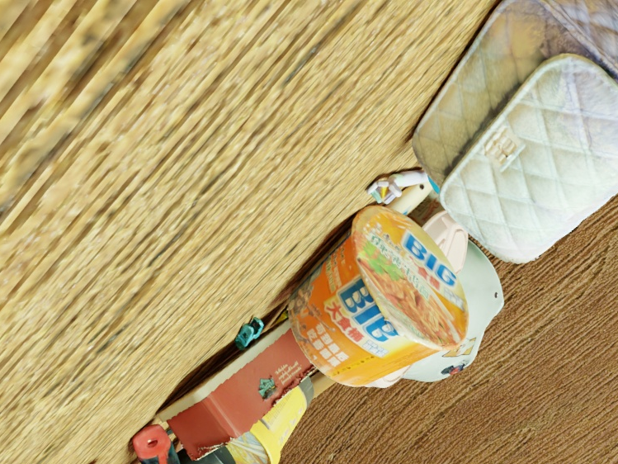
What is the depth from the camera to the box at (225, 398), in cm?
74.2
